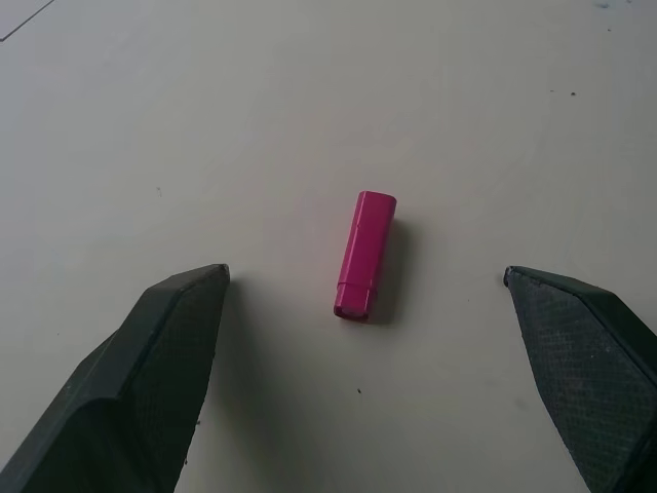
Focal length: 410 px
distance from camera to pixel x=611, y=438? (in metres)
Around 0.063 metres.
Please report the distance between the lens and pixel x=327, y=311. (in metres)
Around 0.099 metres.
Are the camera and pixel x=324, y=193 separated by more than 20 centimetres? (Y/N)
N.
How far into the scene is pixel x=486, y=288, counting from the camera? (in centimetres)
Around 10.2 centimetres.
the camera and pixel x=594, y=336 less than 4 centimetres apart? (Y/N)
N.
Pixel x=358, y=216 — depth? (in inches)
Around 3.9 inches.
